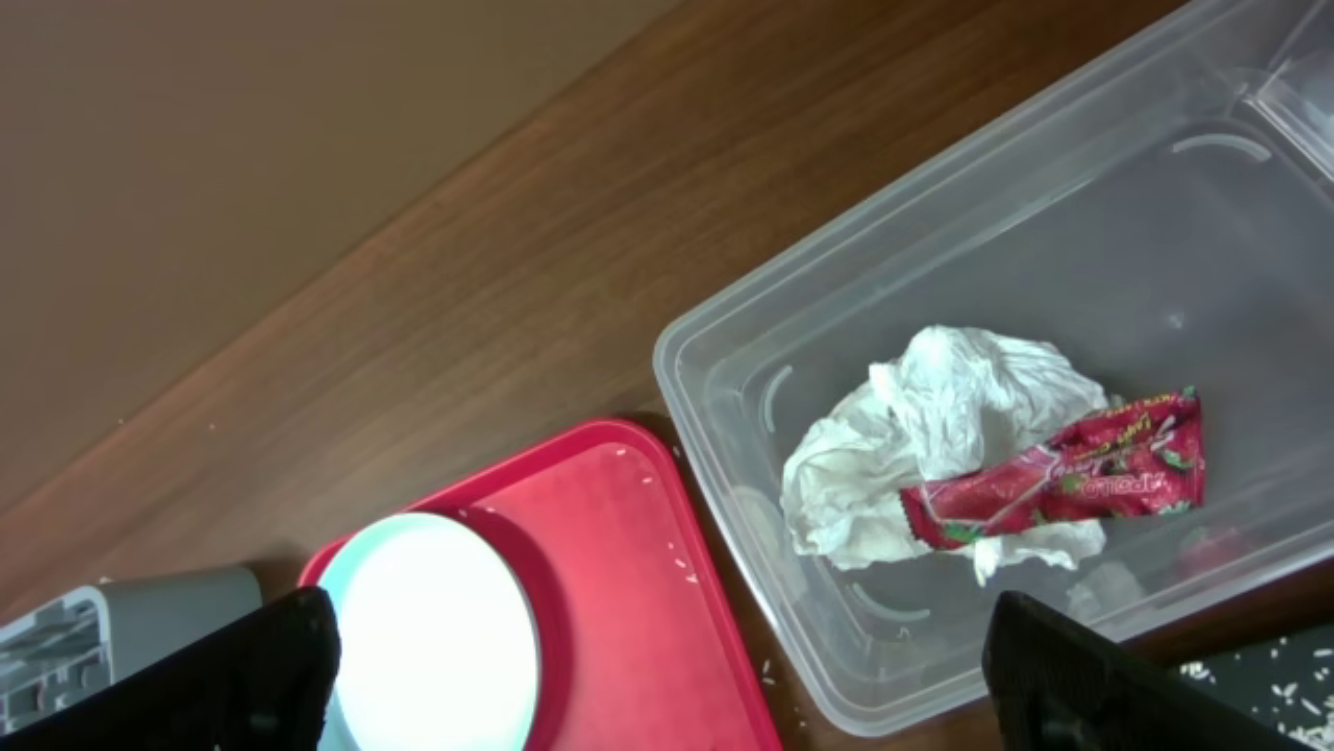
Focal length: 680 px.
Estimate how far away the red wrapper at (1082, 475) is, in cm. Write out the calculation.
Real size ≈ 13.2 cm
Edge pixels: (908, 521), (1199, 445)
Apparent size = √((1199 - 908)² + (521 - 445)²) = 301 px
Depth = focal length × real size / apparent size = 680 × 13.2 / 301 = 29.8 cm
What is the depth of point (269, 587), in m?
0.50
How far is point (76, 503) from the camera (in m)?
0.60
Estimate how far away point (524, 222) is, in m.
0.48
